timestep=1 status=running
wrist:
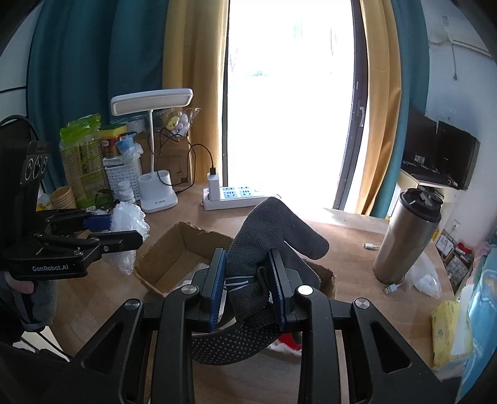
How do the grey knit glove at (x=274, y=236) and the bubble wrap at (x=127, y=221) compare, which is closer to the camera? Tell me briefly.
The grey knit glove is closer to the camera.
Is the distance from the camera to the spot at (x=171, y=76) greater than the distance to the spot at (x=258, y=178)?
No
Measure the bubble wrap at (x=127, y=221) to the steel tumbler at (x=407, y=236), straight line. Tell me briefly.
approx 0.366 m
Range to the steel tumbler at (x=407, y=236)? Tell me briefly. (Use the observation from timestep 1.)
0.209 m from the camera.
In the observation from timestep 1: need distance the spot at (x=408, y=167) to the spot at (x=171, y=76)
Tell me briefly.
I get 1.392 m.
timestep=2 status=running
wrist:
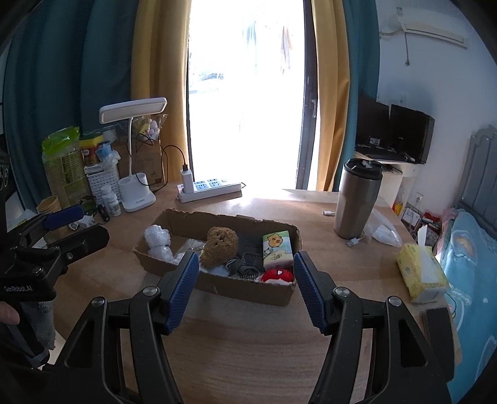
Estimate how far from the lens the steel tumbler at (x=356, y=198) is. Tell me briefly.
The steel tumbler at (x=356, y=198) sits about 0.326 m away.
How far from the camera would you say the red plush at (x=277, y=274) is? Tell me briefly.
I'd say 0.250 m.
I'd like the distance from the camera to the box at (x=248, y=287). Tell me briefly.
The depth is 0.233 m.
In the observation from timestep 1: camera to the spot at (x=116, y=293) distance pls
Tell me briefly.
Somewhere near 0.246 m.
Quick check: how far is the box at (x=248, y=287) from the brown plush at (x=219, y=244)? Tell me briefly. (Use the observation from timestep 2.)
Around 0.085 m, point to point.
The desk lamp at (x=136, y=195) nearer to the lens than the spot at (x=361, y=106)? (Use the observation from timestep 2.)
Yes
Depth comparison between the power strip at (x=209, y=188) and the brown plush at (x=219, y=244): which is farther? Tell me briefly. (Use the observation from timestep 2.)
That's the power strip.
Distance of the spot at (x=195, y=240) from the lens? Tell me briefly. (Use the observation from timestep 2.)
It's roughly 0.335 m from the lens.
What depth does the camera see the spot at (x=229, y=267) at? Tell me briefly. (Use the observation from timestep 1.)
0.114 m, roughly.
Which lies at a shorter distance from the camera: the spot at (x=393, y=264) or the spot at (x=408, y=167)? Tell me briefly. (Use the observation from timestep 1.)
The spot at (x=393, y=264) is closest.
